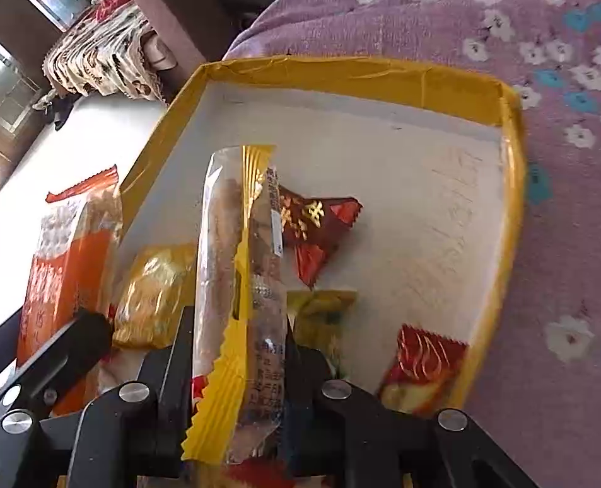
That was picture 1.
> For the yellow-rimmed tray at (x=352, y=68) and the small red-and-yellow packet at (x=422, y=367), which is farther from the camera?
yellow-rimmed tray
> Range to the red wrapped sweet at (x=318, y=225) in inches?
7.7
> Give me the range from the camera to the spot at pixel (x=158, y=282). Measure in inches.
8.3
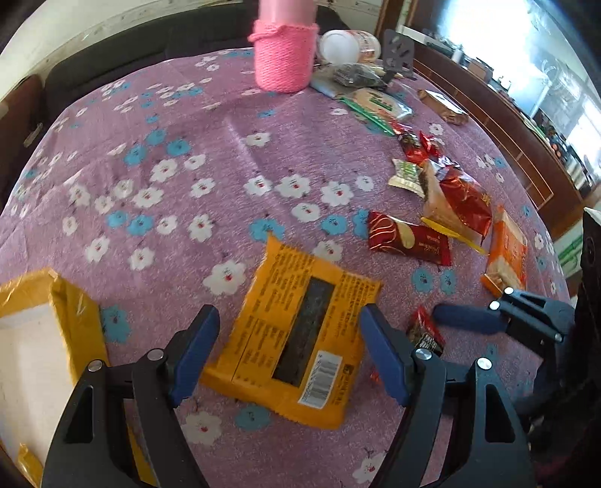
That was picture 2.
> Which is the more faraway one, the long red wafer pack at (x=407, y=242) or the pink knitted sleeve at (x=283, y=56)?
pink knitted sleeve
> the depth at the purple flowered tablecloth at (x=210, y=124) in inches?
7.8
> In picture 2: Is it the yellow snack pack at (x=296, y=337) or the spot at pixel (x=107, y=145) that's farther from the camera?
spot at pixel (x=107, y=145)
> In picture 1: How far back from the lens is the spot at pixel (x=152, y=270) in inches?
8.6
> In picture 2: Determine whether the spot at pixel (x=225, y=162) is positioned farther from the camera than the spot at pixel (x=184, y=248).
yes
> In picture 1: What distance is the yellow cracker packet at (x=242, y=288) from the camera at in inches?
3.0
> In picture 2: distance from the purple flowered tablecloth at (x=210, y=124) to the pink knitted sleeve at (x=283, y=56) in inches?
5.1
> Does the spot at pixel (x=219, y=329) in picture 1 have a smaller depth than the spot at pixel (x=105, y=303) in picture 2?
yes
